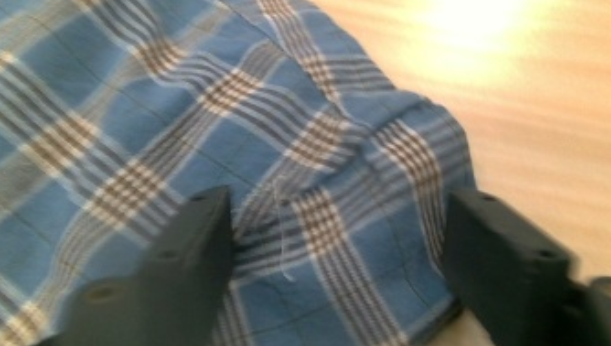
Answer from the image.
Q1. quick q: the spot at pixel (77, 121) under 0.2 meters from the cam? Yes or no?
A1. Yes

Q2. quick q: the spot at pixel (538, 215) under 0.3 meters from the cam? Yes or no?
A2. Yes

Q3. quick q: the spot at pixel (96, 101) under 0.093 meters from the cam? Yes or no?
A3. No

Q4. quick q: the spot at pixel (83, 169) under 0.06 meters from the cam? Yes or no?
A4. No

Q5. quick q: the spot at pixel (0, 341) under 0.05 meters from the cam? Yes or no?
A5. No

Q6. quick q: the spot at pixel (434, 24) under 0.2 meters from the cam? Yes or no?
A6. Yes

